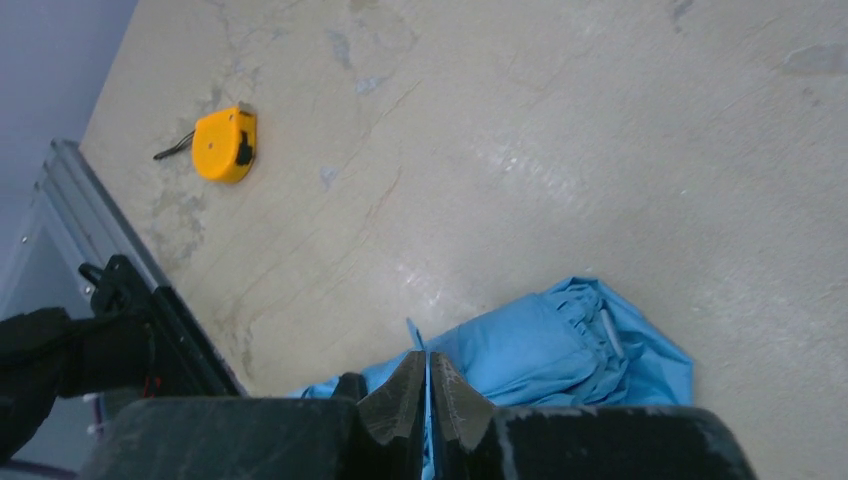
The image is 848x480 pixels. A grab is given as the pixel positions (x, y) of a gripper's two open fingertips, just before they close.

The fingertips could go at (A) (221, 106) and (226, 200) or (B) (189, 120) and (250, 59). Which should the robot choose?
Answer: A

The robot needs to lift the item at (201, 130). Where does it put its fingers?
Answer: [[221, 195], [244, 91]]

